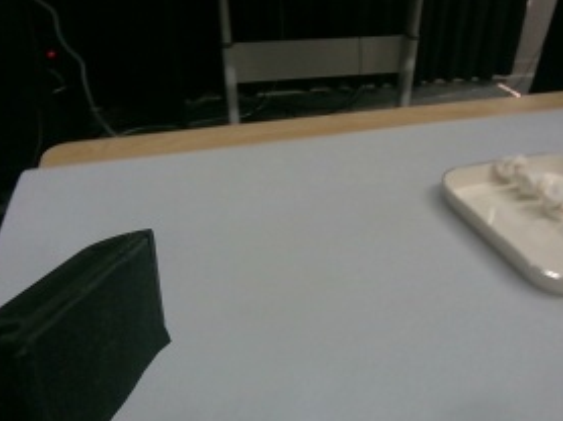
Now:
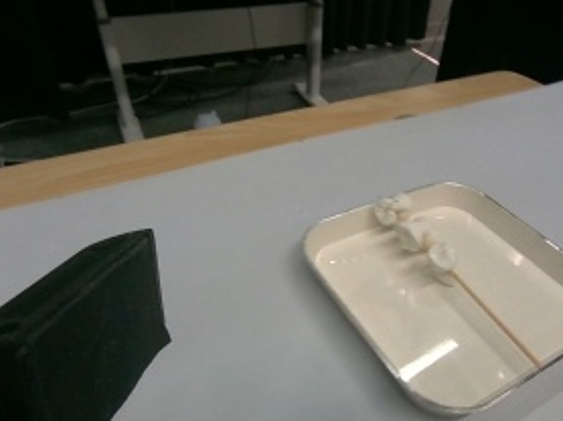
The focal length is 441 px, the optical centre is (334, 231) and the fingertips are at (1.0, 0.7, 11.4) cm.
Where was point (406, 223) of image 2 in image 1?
[524, 173]
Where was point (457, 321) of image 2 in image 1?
out of view
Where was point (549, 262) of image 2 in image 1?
out of view
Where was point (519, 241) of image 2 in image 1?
out of view
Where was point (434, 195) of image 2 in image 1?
[543, 163]
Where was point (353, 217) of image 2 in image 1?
[478, 169]
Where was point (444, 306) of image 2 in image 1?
[553, 234]
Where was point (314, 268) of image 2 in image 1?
[454, 194]
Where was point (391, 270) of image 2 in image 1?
[510, 208]
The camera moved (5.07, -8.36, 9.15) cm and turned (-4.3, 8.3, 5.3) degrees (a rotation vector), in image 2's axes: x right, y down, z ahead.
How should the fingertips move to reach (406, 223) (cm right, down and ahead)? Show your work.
In image 1: (524, 173)
Lens distortion: small
Without the rotation = (524, 173) rotated by (4.3, -8.3, -5.3) degrees = (447, 129)
Shift in y = 129 - 223 = -94 px
Pixels from centre = 129 - 231 = -102 px
Depth = (focal length * move down - pixels from centre * move ahead) / shift = (441 * (-8.36) - (-102) * 9.15) / (-94) = (-3686.76 - (-933.3)) / (-94) = -2753.46 / (-94) = 29.3 cm
Right of the camera = (x - centre x) * depth / focal length = (406 - 334) * 29.3 / 441 = 4.8 cm
Down from the camera = (y - centre y) * depth / focal length = (223 - 231) * 29.3 / 441 = -0.5 cm
From the fingertips = (right, down, depth) - fingertips = (4.8, -0.5, 29.3) - (1.0, 0.7, 11.4) = (3.8, -1.2, 17.9) cm
Between the fingers? no
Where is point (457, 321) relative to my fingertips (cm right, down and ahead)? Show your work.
In image 1: out of view, so can't triangulate
Depth by eye ~ 25.7 cm
Right of the camera = (x - centre x) * depth / focal length = (457 - 334) * 25.7 / 441 = 7.2 cm
Down from the camera = (y - centre y) * depth / focal length = (321 - 231) * 25.7 / 441 = 5.2 cm
From the fingertips = (right, down, depth) - fingertips = (7.2, 5.2, 25.7) - (1.0, 0.7, 11.4) = (6.2, 4.5, 14.3) cm
Between the fingers? no
